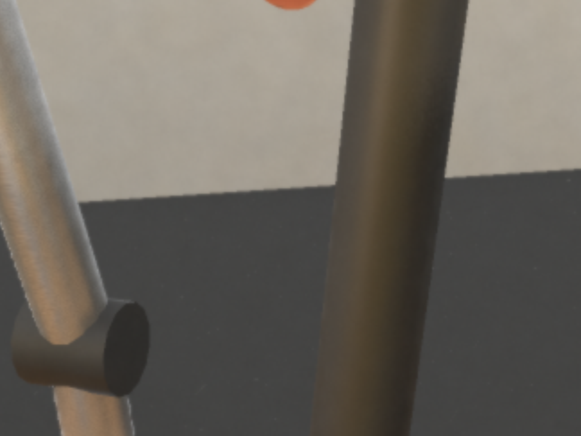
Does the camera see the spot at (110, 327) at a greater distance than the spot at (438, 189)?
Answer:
Yes.
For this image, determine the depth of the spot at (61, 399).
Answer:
The spot at (61, 399) sits about 0.896 metres away.
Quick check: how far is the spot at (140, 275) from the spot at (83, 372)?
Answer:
Around 2.034 metres.
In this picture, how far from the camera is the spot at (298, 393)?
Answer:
Its depth is about 2.411 metres.
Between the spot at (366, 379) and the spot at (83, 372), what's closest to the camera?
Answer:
Looks like the spot at (366, 379).
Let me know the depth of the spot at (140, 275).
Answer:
It's 2.888 metres away.
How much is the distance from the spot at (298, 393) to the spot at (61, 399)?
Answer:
About 1.539 metres apart.
